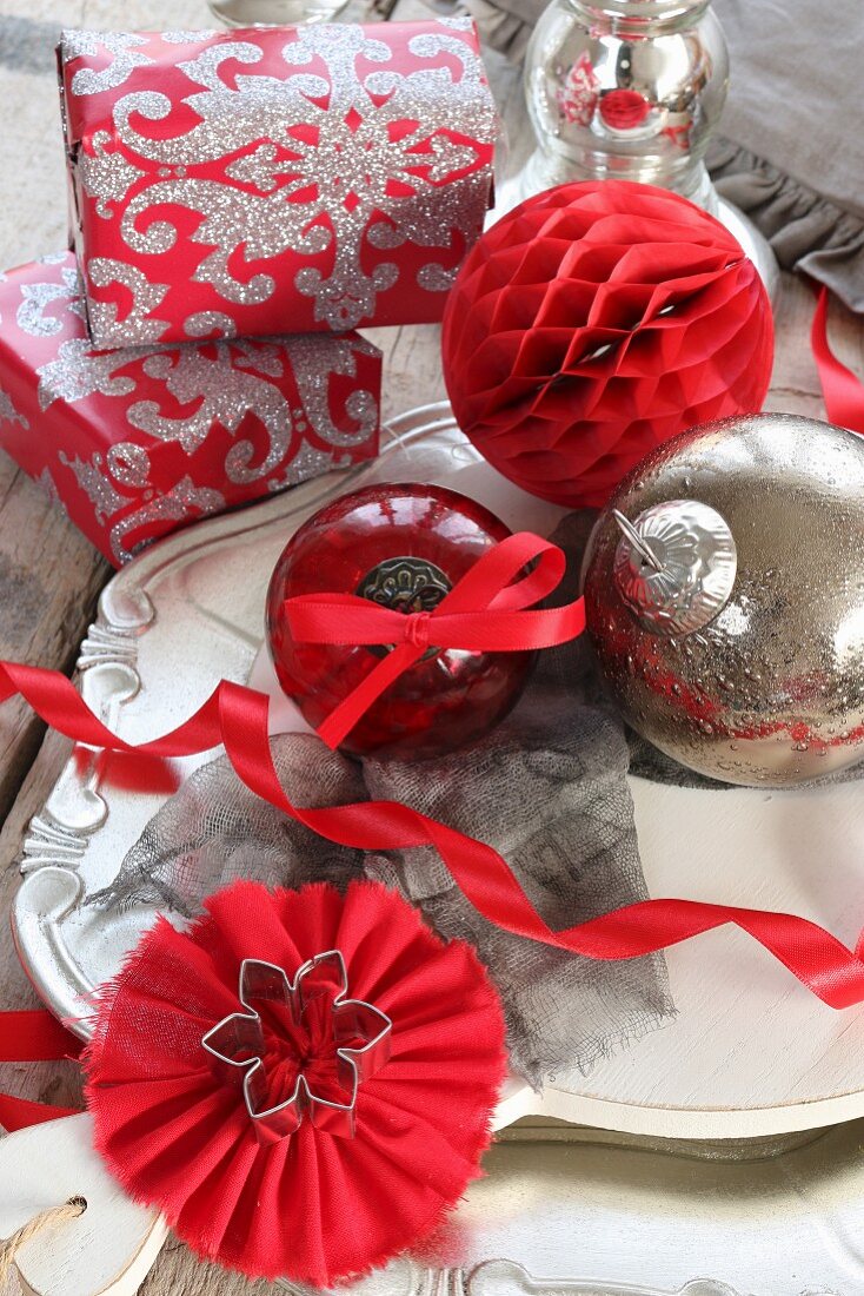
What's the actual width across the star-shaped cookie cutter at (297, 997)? From the image, the width of the star-shaped cookie cutter at (297, 997) is estimated at 4.9 centimetres.
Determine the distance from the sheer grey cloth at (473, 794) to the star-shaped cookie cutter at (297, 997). The 3D distance between the sheer grey cloth at (473, 794) and the star-shaped cookie cutter at (297, 997) comes to 9.1 centimetres.
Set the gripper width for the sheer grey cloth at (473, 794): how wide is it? The breadth of the sheer grey cloth at (473, 794) is about 14.2 centimetres.
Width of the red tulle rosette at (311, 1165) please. The true width of the red tulle rosette at (311, 1165) is 10.8 centimetres.
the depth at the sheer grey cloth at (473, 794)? The camera's distance to the sheer grey cloth at (473, 794) comes out to 59.2 centimetres.
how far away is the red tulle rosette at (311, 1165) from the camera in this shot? The red tulle rosette at (311, 1165) appears at a camera distance of 51.3 centimetres.
